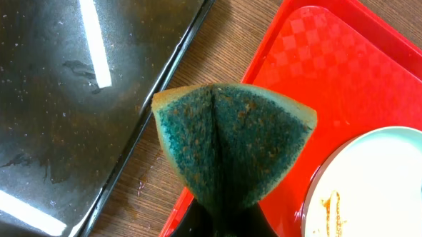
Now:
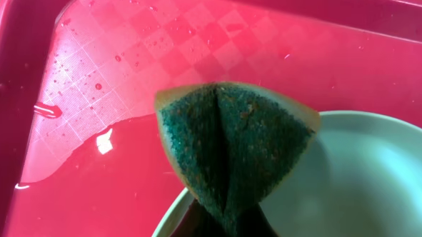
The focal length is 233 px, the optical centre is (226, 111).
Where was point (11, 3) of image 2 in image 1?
[285, 5]
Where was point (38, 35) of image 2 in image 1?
[281, 21]
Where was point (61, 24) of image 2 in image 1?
[288, 18]
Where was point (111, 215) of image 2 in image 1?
hidden
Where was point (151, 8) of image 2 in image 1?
[329, 26]
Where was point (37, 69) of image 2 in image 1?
[274, 37]
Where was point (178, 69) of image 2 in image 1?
[330, 63]
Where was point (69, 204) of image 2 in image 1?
hidden
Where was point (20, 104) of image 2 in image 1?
[264, 52]
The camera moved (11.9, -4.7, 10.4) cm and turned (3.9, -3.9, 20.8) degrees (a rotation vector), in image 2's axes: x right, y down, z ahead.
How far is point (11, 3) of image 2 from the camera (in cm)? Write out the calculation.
In image 1: (285, 5)
Lens distortion: small
Without the rotation = (285, 5) rotated by (-3.9, 3.9, -20.8) degrees = (261, 6)
Disparity in x = 261 - 11 = 250 px
Pixels from centre = 261 - 226 = 35 px
Depth = (focal length · move right - pixels from centre · move ahead) / disparity = (233 · 11.9 - 35 · 10.4) / 250 = (2772.7 - 364) / 250 = 2408.7 / 250 = 9.6 cm
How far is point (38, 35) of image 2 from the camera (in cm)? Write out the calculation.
In image 1: (281, 21)
Lens distortion: small
Without the rotation = (281, 21) rotated by (-3.9, 3.9, -20.8) degrees = (263, 21)
Disparity in x = 263 - 38 = 225 px
Pixels from centre = 263 - 226 = 37 px
Depth = (focal length · move right - pixels from centre · move ahead) / disparity = (233 · 11.9 - 37 · 10.4) / 225 = (2772.7 - 384.8) / 225 = 2387.9 / 225 = 10.6 cm
